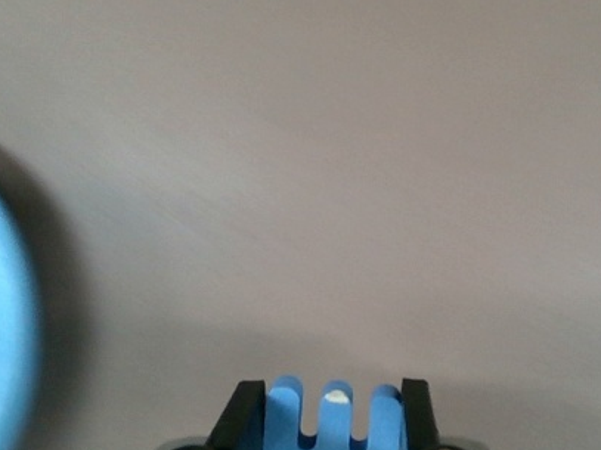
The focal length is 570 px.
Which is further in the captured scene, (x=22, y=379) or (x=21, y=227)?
(x=21, y=227)

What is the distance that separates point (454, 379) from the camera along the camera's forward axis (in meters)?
0.220

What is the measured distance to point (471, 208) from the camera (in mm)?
223

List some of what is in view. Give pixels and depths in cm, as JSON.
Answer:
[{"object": "blue letter", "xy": [334, 428], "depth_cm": 14.5}]

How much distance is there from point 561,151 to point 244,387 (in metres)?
0.153

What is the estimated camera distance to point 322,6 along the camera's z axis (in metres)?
0.242

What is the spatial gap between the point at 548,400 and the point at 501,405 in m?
0.018

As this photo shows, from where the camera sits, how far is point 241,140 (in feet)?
0.798

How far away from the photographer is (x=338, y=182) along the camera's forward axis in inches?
9.22

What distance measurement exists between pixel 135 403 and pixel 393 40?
0.183 m

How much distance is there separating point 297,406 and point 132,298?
120 millimetres

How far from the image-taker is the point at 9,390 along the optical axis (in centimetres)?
23.4

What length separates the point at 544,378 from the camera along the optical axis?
0.213 metres

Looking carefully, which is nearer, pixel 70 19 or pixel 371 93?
pixel 371 93

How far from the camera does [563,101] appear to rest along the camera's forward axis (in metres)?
0.220

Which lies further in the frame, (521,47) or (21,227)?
(21,227)

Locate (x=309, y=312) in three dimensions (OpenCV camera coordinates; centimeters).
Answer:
(0.4, 3.5, 23.2)

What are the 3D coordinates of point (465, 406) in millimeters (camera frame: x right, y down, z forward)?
(65, 71, 218)
